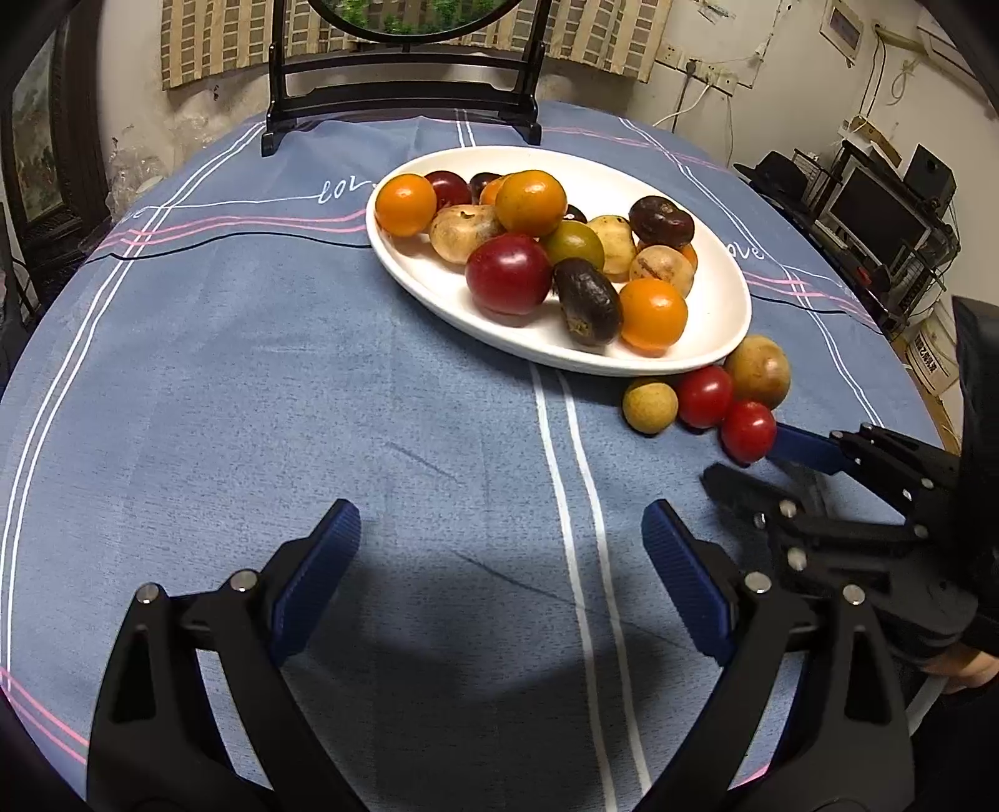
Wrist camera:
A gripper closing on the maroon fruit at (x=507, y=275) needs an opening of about 1.5 inches.
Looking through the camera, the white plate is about 8.7 inches away.
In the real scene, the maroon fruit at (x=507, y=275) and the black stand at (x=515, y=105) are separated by 17.1 inches, point to point.
